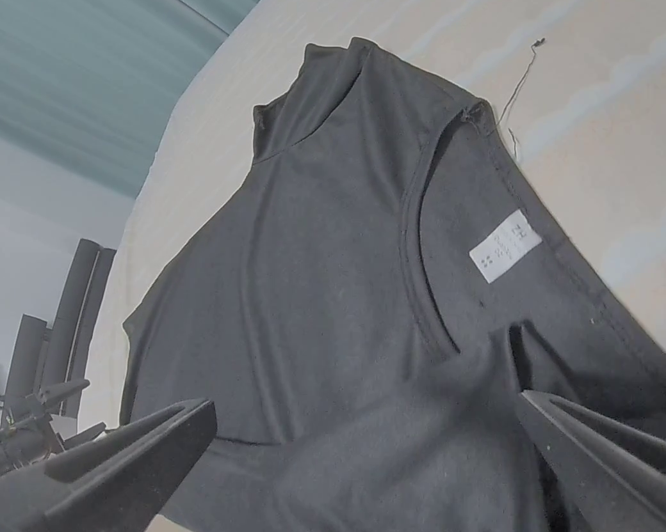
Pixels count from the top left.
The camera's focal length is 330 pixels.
**Seen from the camera, which is farther off, pixel [364, 408] or pixel [121, 60]?**
Pixel [121, 60].

**Where along the depth axis is pixel [243, 80], counting from the camera?**
Approx. 59 cm.

**depth from camera for pixel [499, 236]**
Approx. 15 cm.

**If I'm looking through this camera, how far away is pixel [533, 266]?**
Approx. 13 cm.

**Estimate the camera's range to pixel [411, 414].**
Approx. 14 cm.

